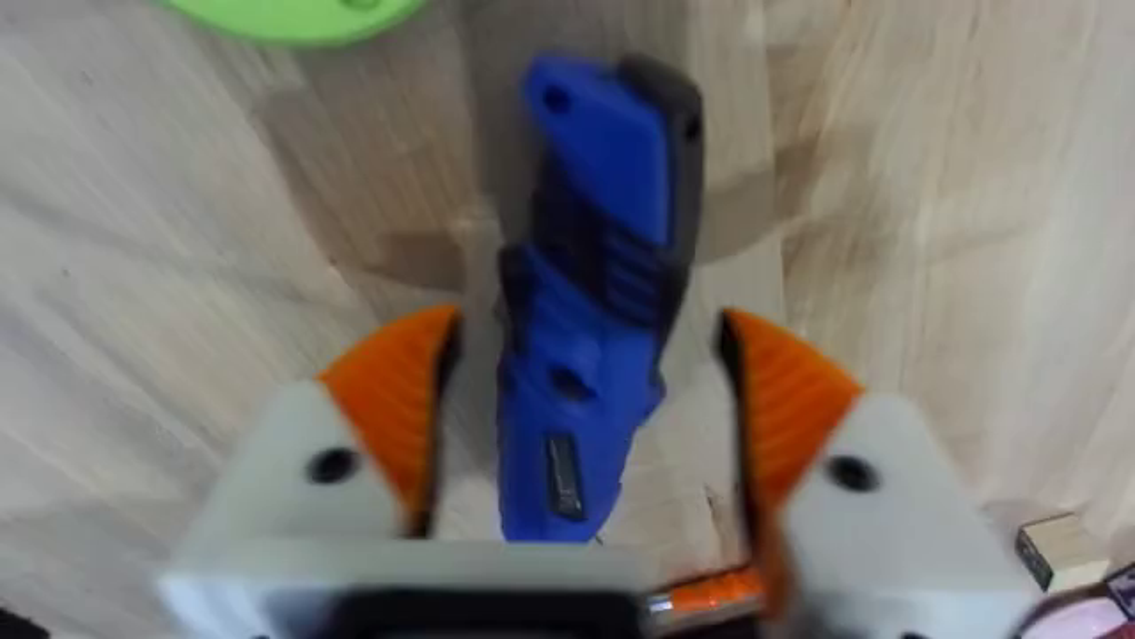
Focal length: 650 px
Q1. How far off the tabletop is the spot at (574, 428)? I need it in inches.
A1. 2.2

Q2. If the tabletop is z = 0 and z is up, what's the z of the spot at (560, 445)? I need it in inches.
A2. 2.2

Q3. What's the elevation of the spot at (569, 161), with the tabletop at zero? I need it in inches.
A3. 1.3

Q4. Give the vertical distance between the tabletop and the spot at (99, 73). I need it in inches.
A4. 0.0

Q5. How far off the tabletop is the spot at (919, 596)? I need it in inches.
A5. 5.5

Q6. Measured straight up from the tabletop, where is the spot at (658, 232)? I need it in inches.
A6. 1.9

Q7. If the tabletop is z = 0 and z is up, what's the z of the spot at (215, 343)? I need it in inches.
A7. 0.0

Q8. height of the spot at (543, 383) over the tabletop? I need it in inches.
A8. 1.9

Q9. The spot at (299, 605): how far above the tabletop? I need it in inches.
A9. 5.2

